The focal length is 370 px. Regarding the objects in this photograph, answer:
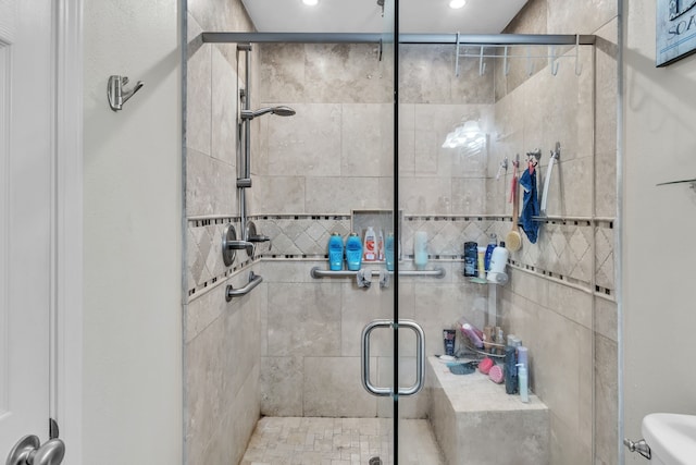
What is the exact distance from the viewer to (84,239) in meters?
0.83

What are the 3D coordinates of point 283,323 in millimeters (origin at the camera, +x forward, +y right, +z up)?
(2402, -416, -587)

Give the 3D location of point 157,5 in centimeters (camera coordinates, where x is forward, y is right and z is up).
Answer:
(113, -58, 68)

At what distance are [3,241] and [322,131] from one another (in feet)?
6.26

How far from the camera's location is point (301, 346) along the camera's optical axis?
7.88ft

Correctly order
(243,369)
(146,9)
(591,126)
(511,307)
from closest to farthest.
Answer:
(146,9) < (591,126) < (511,307) < (243,369)

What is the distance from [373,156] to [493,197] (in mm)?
866

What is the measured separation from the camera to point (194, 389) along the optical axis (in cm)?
138

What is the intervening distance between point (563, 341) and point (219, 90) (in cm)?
182

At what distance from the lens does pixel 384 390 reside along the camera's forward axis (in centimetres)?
135

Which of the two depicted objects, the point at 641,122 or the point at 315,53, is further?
the point at 315,53

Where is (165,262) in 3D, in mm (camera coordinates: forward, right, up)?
(1203, -586, -98)

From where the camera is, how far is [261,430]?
2252mm

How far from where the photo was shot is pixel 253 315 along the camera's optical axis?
224 cm

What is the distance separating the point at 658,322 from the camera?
1.19 m

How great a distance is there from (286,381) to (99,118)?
1.96 m

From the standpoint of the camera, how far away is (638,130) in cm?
124

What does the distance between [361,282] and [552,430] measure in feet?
3.99

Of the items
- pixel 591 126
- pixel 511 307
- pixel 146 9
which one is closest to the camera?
pixel 146 9

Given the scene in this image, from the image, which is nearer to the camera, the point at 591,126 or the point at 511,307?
the point at 591,126

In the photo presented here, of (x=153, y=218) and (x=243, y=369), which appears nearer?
(x=153, y=218)

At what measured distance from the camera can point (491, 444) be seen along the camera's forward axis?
5.24 ft

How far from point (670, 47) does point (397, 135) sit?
86 centimetres
